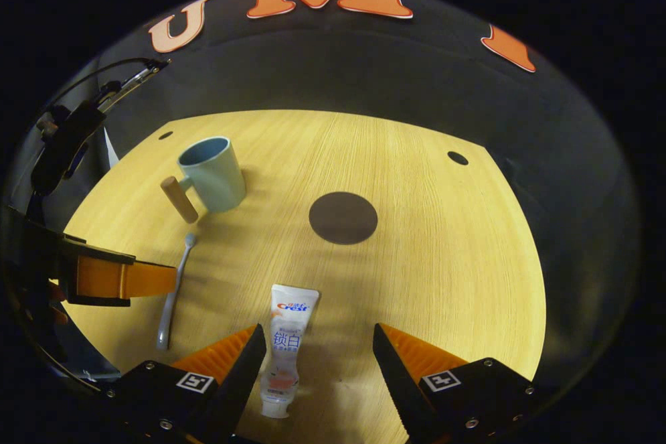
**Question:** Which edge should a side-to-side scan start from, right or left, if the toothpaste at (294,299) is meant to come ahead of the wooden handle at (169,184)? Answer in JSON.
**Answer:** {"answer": "right"}

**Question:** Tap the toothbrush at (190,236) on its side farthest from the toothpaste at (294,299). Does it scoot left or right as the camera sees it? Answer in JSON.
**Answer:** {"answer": "right"}

